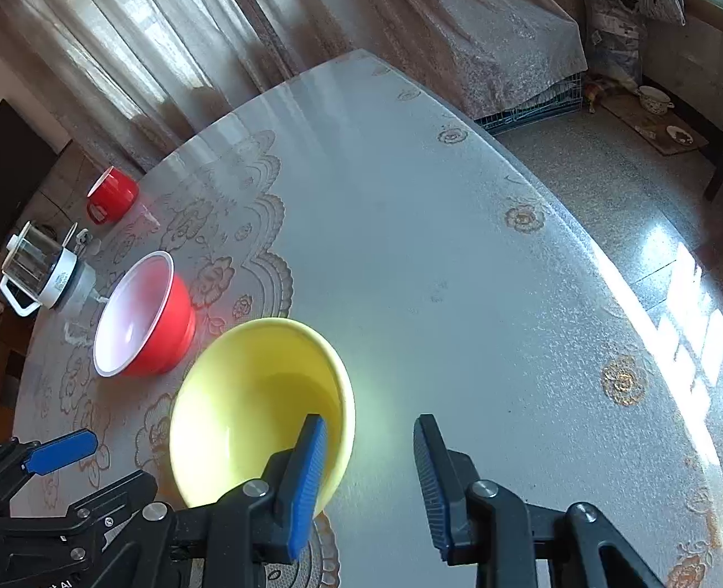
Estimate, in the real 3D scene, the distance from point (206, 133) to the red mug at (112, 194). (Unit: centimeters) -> 21.5
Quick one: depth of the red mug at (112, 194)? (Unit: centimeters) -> 50.1
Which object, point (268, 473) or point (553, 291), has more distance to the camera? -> point (553, 291)
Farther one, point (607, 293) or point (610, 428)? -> point (607, 293)
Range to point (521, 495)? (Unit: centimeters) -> 12.7
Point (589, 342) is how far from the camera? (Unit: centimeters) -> 15.3
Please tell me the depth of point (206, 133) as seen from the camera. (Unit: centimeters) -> 56.3
